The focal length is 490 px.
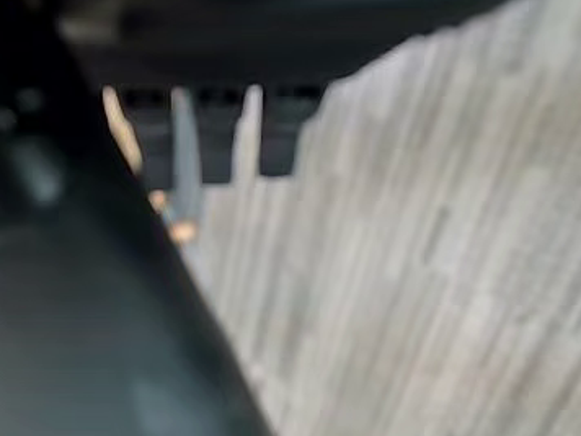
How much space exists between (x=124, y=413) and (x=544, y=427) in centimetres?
89.7

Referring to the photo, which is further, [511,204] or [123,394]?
[511,204]

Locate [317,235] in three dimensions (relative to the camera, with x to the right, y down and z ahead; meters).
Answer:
(0.051, 0.035, 1.013)

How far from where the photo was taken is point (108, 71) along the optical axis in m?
0.090

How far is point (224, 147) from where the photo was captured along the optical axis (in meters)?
0.157

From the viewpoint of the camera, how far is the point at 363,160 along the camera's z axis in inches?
35.15

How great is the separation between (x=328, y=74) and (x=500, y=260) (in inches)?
29.94

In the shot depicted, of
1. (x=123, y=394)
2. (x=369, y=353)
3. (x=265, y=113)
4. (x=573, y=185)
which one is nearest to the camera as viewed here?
(x=123, y=394)

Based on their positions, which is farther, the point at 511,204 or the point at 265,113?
the point at 511,204

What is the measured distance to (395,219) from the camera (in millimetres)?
879

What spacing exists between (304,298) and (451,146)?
0.464 m

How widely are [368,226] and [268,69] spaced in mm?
843

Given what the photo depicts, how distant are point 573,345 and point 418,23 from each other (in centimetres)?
80.6

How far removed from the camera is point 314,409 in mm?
1163

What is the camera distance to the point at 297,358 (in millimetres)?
1157

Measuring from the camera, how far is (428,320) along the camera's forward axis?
2.910 ft

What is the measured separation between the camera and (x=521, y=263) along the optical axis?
0.770 meters

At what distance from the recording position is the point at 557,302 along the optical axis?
2.474ft

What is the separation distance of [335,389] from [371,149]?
53.3 centimetres

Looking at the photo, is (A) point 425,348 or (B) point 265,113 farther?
(A) point 425,348

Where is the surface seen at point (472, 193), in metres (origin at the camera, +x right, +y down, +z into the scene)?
(0.266, -0.038, 0.785)

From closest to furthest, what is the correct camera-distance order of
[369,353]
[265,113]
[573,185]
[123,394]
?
1. [123,394]
2. [265,113]
3. [573,185]
4. [369,353]

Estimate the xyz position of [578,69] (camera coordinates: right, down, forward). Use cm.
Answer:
(35.4, -18.7, 66.9)
